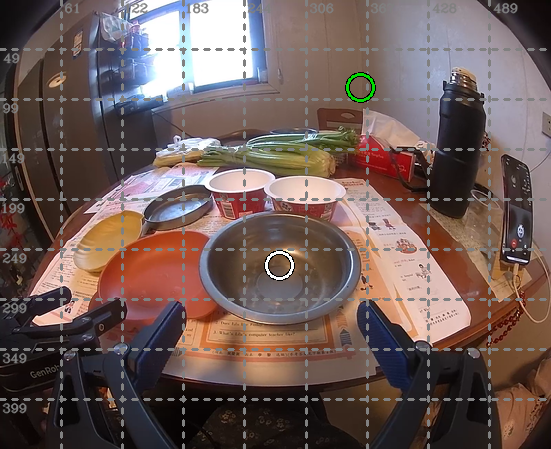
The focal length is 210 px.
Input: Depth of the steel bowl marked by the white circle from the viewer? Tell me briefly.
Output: Roughly 23.4 cm.
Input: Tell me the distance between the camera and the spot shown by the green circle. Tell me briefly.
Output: 115.2 cm or so.
